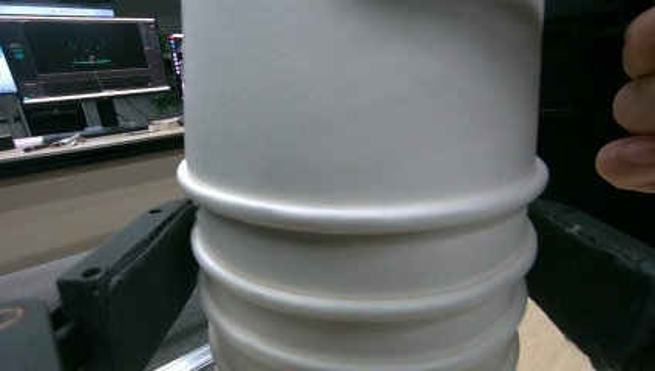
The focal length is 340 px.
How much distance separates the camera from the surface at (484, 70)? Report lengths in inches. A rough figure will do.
2 inches

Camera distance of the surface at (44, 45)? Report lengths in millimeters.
1306 millimeters

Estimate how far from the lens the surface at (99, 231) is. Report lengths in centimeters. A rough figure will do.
119 centimeters

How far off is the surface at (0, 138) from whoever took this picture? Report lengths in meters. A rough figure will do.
1.17 meters

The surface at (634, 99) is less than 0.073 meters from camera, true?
No

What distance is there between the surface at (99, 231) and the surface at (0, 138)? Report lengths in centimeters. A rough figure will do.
46 centimeters

